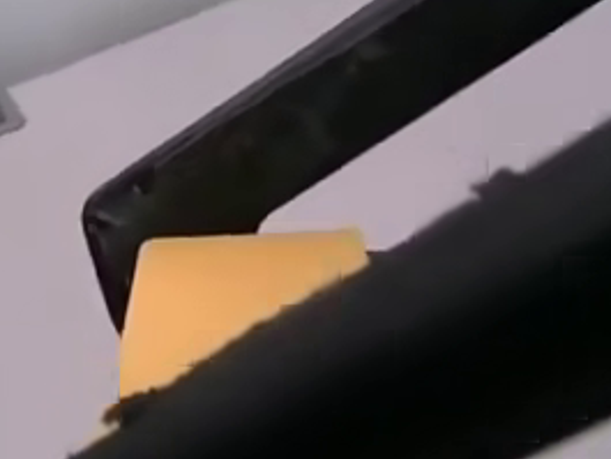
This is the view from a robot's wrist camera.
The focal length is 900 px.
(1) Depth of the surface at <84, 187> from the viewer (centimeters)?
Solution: 40.6 cm from the camera.
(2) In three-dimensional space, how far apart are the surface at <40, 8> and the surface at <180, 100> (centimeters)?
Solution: It comes to 9.3 cm.
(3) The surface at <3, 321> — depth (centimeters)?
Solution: Its depth is about 35.4 cm.
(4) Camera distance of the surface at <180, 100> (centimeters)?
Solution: The depth is 44.9 cm.
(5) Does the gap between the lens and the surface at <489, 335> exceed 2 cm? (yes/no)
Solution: Yes
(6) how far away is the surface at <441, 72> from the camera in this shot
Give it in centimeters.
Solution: Roughly 8.2 cm from the viewpoint.
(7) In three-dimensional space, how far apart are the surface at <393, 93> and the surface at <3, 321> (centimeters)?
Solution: I'd say 30.4 cm.
